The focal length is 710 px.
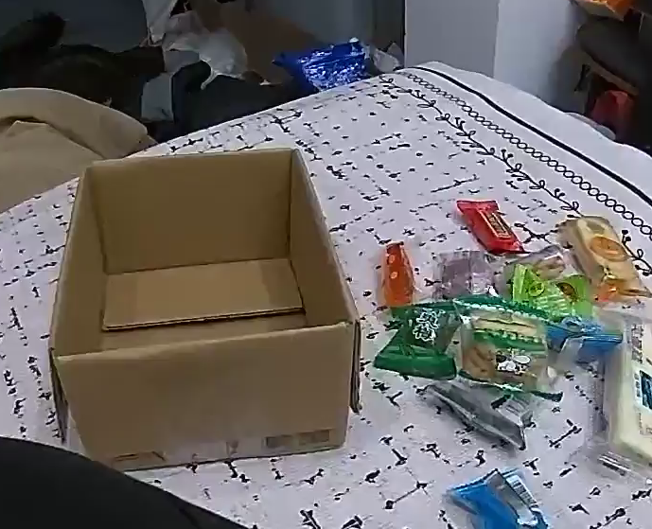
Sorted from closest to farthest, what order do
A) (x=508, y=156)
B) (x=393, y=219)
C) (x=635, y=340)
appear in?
(x=635, y=340) < (x=393, y=219) < (x=508, y=156)

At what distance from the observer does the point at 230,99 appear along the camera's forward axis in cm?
166.1

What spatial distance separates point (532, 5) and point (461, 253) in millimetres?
794

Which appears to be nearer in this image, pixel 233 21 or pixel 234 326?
pixel 234 326

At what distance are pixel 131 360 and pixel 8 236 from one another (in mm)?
339

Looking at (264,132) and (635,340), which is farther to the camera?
(264,132)

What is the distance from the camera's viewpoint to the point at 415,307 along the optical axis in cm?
46.7

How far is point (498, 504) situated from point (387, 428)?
0.297ft

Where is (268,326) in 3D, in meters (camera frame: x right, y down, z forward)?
(-0.040, 0.043, 0.482)

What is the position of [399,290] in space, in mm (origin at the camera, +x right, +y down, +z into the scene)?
(52, 18, 498)

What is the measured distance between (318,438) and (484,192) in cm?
31.3

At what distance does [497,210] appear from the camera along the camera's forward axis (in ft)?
1.94

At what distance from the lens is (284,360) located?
34.7 cm

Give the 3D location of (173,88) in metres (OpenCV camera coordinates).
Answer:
(-0.352, -0.420, 1.590)

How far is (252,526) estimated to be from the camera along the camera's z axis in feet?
1.19

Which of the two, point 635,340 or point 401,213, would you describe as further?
point 401,213

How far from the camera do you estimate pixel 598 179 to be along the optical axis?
616mm

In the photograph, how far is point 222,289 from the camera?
1.692ft

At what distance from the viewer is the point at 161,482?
1.269ft

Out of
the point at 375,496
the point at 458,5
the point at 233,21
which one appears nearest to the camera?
the point at 375,496

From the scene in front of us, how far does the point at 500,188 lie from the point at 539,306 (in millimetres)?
180

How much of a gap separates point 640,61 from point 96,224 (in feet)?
2.95

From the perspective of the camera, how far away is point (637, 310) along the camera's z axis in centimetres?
49.1
